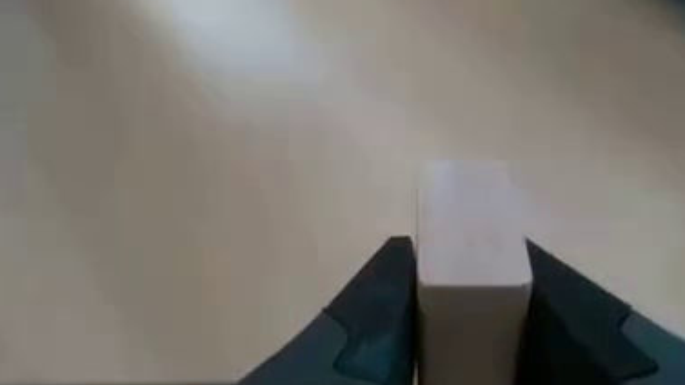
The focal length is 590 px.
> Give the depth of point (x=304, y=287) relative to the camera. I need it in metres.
0.232 m.
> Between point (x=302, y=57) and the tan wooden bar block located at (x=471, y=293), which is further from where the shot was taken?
Point (x=302, y=57) is further.
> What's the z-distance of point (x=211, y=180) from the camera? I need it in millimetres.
Close to 269 mm.
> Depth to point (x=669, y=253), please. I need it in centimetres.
Maybe 19.1 cm.
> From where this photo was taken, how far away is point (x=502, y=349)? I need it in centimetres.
It's roughly 8.0 cm from the lens.
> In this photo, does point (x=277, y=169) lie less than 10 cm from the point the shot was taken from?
No.
